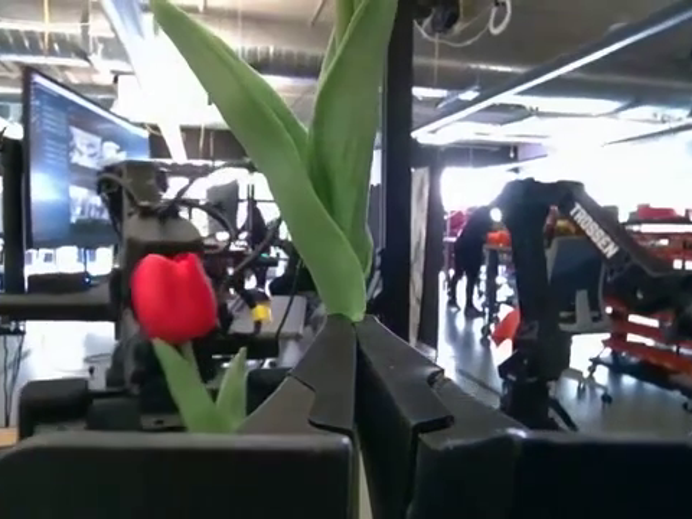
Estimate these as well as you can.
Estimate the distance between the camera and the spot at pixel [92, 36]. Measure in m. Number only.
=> 3.63
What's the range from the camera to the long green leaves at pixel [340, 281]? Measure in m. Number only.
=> 0.11
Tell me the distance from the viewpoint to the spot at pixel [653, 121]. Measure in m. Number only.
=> 5.30
